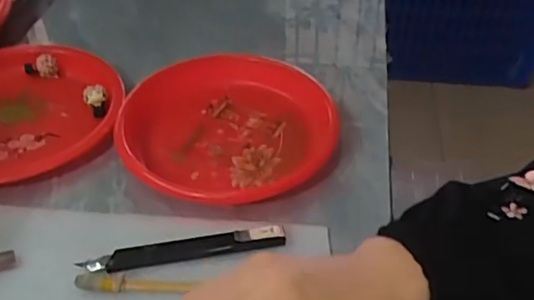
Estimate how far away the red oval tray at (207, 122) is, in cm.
47.8
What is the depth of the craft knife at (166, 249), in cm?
38.9
